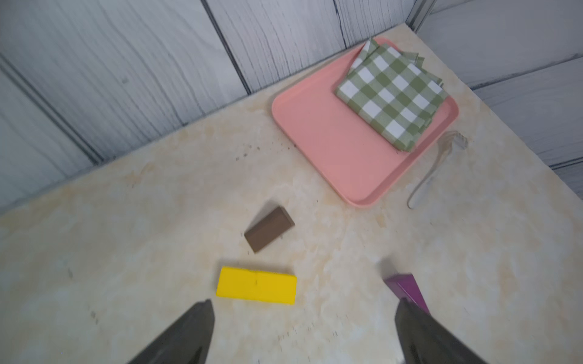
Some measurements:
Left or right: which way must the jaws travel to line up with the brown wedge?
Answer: left
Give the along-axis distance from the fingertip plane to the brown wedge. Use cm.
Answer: approximately 14.7 cm
